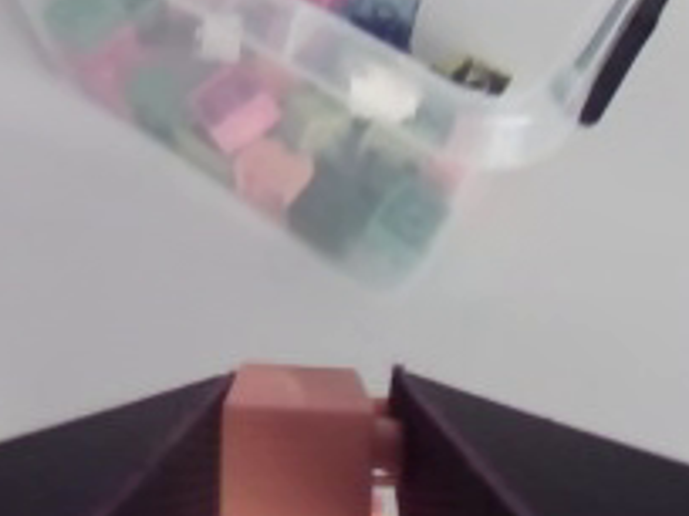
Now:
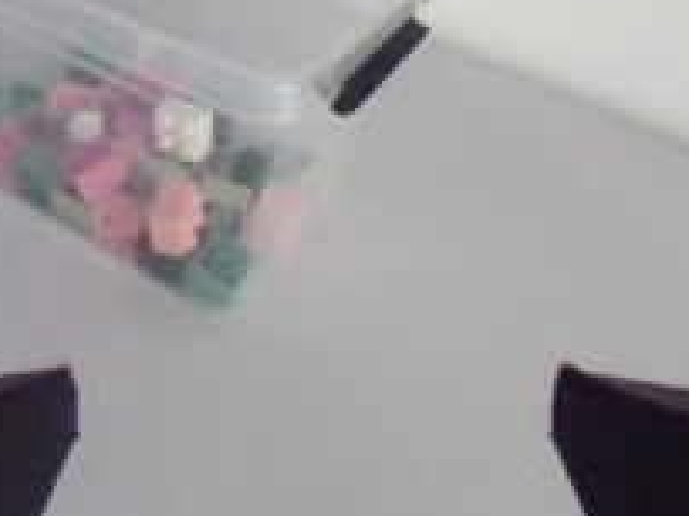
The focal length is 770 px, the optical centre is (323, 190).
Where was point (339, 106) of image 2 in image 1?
[584, 115]
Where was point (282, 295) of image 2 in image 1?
[463, 266]
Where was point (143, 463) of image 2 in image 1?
hidden
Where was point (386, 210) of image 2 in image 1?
[591, 145]
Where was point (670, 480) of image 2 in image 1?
on the gripper
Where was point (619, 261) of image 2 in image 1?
out of view
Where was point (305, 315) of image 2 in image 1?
[490, 295]
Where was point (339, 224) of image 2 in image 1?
[534, 164]
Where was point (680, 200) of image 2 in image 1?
out of view
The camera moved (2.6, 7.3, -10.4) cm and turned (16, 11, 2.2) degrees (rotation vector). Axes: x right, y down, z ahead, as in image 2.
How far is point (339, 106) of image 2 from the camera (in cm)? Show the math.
Match in image 1: (584, 115)
Lens distortion: too large to triangulate
Depth by eye: about 32.8 cm
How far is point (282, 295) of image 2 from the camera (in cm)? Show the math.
Match in image 1: (463, 266)
Lens distortion: small
With the camera's turn undone = (463, 266) rotated by (-16, -11, -2.2) degrees = (324, 490)
Disparity in y = 490 - 295 = 195 px
Pixels from centre = 490 - 190 = 300 px
Depth = (focal length * move down - pixels from centre * move ahead) / disparity = (770 * 7.3 - 300 * (-10.4)) / 195 = (5621 - (-3120)) / 195 = 8741 / 195 = 44.8 cm
